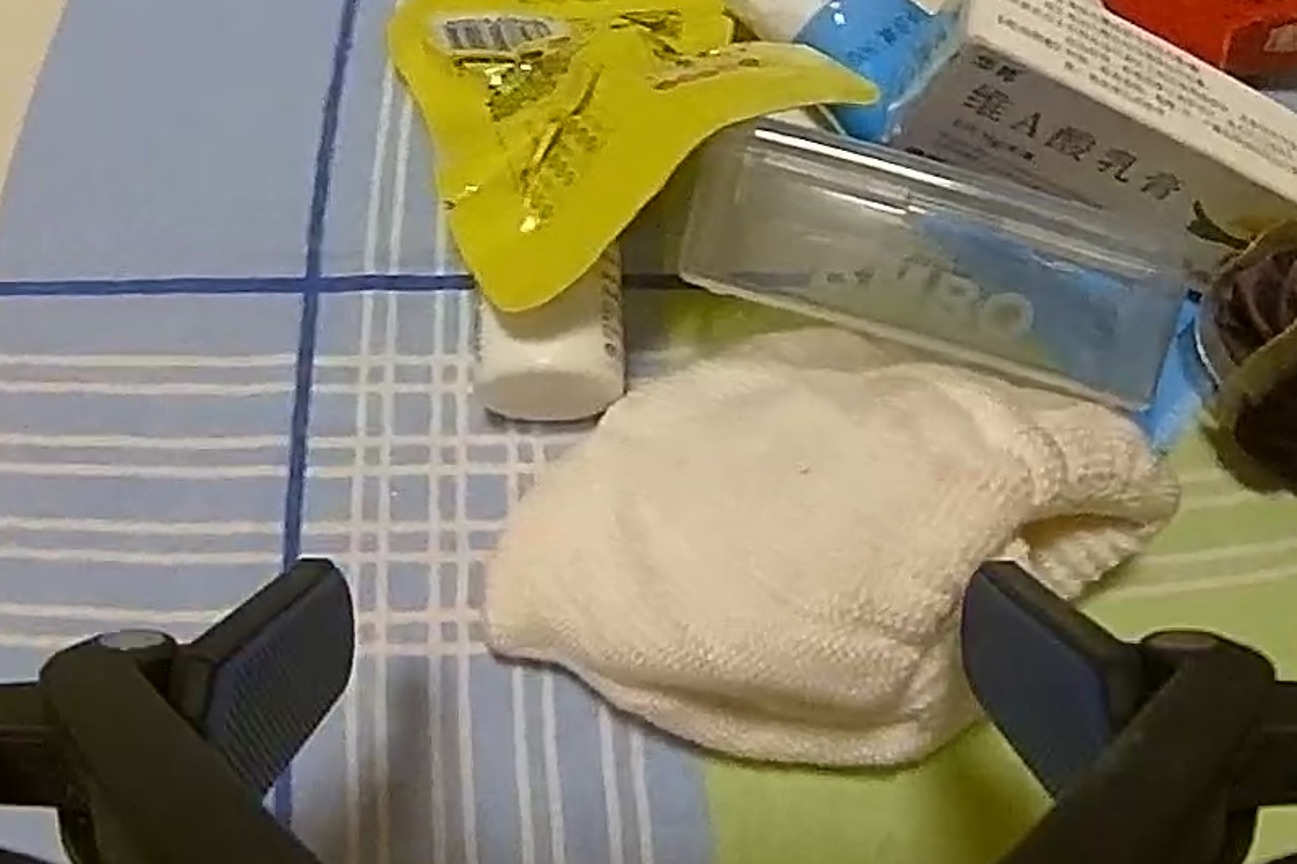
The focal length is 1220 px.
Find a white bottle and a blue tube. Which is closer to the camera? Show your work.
White bottle: at (545, 362), depth ~ 21.3 cm
Blue tube: at (835, 5), depth ~ 25.6 cm
Depths: 21.3 < 25.6
Closer: white bottle
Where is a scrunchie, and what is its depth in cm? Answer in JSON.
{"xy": [1291, 362], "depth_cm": 20.6}
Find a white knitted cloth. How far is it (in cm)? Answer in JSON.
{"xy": [790, 556], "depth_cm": 17.1}
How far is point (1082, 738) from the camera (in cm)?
10.4
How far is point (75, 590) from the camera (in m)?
0.202
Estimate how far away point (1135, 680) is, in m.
0.099
